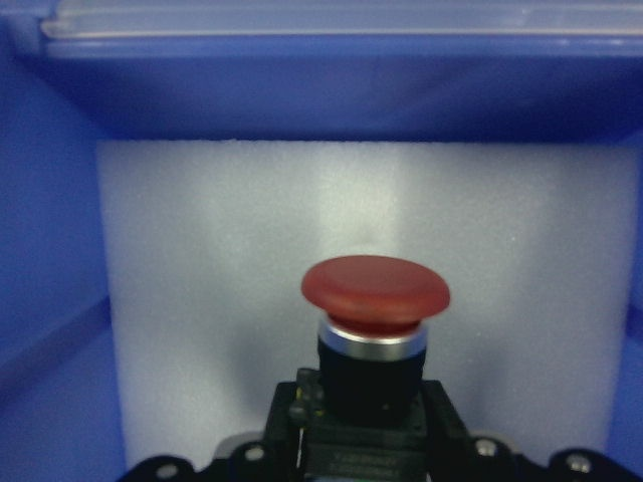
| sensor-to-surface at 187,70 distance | 11.7 cm |
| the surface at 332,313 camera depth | 12.7 cm |
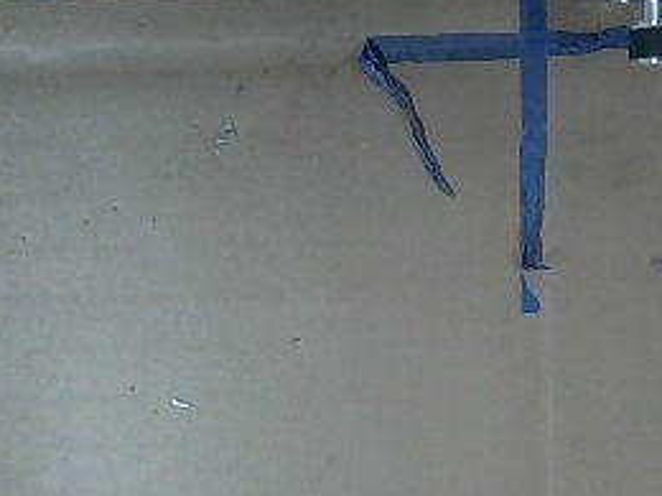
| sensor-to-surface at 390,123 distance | 45.5 cm |
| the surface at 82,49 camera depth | 46.1 cm |
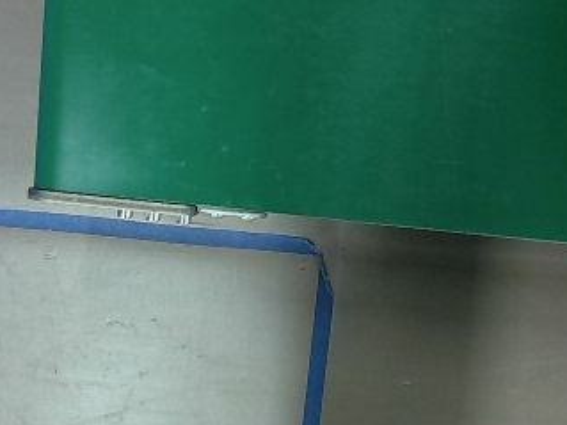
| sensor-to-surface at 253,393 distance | 47.3 cm |
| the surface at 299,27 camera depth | 39.1 cm |
